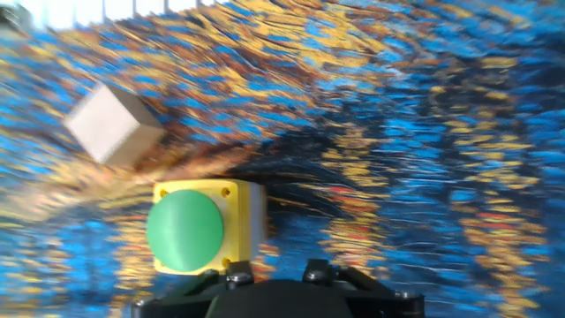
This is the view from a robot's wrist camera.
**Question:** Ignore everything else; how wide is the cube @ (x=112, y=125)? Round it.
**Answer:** Roughly 3 in

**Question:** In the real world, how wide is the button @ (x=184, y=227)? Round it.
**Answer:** Roughly 2 in

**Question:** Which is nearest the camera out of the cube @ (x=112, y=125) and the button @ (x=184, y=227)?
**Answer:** The button

